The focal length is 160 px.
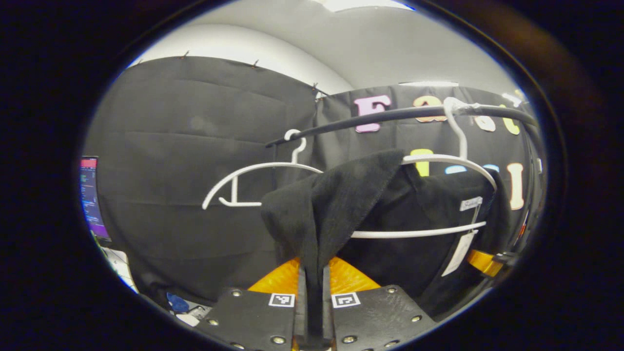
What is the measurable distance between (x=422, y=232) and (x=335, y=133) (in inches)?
43.86

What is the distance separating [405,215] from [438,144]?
0.92 m

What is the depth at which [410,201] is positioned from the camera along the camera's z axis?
16.3cm

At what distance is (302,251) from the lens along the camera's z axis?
0.12m

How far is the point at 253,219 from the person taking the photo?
0.83 m

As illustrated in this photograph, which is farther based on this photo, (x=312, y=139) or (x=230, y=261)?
(x=312, y=139)

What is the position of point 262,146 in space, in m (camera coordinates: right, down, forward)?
(-0.307, -0.215, 0.907)

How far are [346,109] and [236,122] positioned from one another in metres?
0.85

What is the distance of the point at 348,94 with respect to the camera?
3.777 feet

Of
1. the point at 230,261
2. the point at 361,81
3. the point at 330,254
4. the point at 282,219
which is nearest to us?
the point at 330,254

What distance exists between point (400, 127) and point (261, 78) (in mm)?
1101

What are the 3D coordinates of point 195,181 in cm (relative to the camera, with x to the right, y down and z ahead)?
(-58.8, 2.5, 62.5)

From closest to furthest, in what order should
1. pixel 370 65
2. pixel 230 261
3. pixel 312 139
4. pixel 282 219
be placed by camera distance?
pixel 282 219, pixel 230 261, pixel 312 139, pixel 370 65

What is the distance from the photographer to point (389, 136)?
3.034ft

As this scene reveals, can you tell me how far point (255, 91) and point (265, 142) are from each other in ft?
1.49

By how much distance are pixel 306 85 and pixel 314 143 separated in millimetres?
689

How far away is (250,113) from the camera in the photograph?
0.86 metres

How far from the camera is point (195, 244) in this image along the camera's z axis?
57.7 centimetres

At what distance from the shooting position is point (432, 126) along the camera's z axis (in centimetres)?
74.5

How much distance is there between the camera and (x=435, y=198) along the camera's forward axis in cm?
15.7

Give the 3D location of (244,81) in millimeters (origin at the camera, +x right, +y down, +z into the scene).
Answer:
(-482, -771, 830)

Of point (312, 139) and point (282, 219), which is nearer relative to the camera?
point (282, 219)

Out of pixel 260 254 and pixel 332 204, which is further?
pixel 260 254
